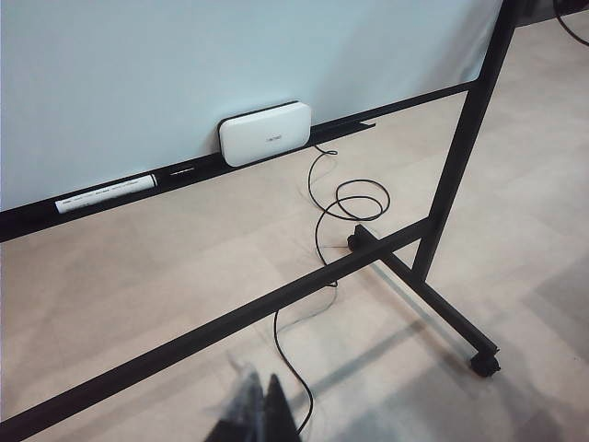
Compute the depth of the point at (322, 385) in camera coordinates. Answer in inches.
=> 40.8in, roughly.
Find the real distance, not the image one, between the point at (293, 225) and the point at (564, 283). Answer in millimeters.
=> It's about 885mm.
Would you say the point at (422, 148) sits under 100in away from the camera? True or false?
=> True.
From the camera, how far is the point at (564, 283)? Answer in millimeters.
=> 1307mm or so.
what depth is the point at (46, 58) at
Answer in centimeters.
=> It's 38.7cm away.
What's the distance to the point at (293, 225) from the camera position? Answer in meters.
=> 1.481m from the camera.
